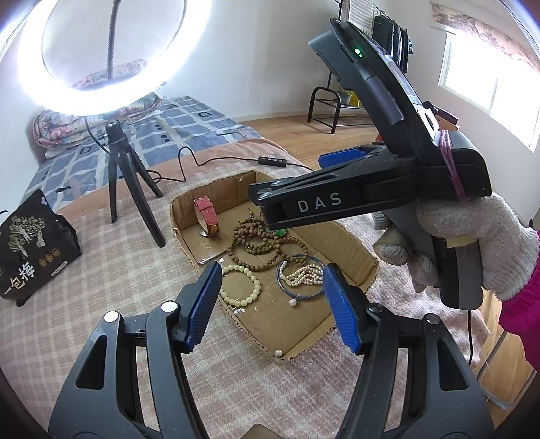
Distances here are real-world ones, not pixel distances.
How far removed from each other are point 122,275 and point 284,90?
6.534 feet

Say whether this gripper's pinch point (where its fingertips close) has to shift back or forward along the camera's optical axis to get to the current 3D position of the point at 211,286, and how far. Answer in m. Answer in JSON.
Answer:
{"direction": "back", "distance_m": 0.031}

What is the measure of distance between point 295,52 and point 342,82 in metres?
2.018

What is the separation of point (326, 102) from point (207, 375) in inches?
76.73

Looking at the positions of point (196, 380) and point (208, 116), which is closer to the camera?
point (196, 380)

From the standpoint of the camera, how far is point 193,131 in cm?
69.3

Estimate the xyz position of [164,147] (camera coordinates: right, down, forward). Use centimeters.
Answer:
(-34.2, -21.1, 58.4)

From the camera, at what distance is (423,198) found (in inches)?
3.25

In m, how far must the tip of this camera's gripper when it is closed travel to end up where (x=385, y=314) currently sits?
0.078

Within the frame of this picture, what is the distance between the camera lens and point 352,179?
84 mm

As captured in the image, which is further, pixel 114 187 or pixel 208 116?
pixel 208 116

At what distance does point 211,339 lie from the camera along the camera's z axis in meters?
0.201

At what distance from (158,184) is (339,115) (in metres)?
2.262

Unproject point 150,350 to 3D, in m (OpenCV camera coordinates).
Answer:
(-0.041, 0.047, 0.051)

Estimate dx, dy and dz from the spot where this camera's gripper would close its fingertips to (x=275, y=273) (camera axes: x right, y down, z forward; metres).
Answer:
(0.007, 0.046, 0.143)

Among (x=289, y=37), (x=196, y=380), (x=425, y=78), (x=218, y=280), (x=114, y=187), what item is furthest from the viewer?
(x=425, y=78)

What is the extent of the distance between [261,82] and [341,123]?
0.914m

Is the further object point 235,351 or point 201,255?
point 201,255

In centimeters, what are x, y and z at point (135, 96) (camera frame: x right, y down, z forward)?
(-17.3, -14.9, 19.4)

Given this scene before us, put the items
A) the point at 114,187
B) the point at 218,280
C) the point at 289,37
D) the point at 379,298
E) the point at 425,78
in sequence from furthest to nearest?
the point at 425,78 → the point at 289,37 → the point at 114,187 → the point at 379,298 → the point at 218,280

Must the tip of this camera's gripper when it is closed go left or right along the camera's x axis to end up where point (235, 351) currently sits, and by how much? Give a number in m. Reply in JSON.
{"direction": "left", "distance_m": 0.039}

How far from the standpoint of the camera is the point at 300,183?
0.346 feet

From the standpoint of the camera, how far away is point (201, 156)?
0.509m

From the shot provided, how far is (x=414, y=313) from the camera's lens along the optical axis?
0.738ft

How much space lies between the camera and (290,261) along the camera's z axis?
28.0 cm

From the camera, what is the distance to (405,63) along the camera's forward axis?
146.0 centimetres

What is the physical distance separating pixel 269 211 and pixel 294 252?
0.210m
